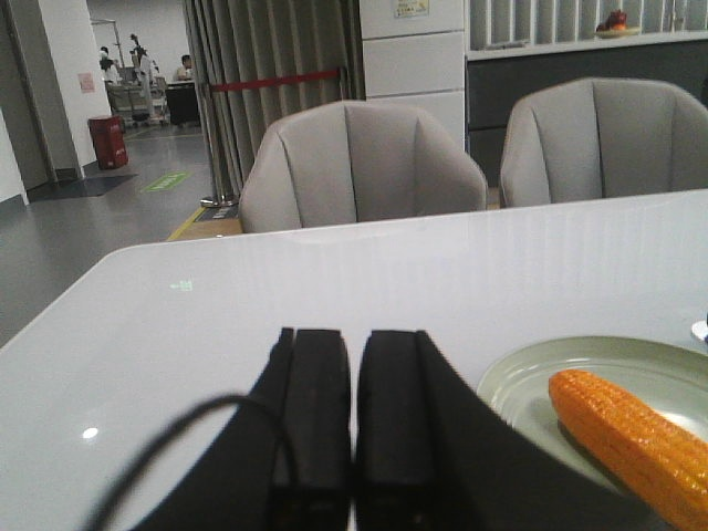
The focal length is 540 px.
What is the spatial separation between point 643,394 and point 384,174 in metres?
0.798

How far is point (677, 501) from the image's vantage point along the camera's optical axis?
0.277 metres

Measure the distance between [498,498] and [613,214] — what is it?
2.735 feet

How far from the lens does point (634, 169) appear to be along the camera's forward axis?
1143 millimetres

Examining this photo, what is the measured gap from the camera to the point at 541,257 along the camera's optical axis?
0.682 metres

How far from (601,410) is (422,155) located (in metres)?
0.828

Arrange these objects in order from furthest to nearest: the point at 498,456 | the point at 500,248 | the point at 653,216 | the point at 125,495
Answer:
1. the point at 653,216
2. the point at 500,248
3. the point at 125,495
4. the point at 498,456

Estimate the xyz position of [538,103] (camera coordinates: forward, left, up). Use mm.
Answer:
(1156, -388, 291)

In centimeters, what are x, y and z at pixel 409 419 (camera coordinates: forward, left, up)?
(8.7, -0.9, -2.9)

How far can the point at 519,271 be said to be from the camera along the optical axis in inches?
25.40

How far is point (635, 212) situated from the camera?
0.805m

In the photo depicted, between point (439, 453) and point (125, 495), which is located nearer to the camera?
point (439, 453)

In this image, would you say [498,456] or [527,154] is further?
[527,154]

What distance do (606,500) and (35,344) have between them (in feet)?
2.121

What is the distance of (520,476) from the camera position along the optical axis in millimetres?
67

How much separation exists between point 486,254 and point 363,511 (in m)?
0.650

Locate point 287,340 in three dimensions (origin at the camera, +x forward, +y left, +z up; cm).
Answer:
(10.5, 1.3, -1.9)

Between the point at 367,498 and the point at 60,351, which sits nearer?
the point at 367,498

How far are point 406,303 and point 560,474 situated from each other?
20.78 inches

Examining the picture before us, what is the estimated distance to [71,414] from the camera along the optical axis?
463mm

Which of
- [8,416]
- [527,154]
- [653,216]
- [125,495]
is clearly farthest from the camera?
[527,154]

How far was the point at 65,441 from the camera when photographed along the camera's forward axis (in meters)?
0.429

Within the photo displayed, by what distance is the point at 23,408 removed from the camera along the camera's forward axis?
1.566ft
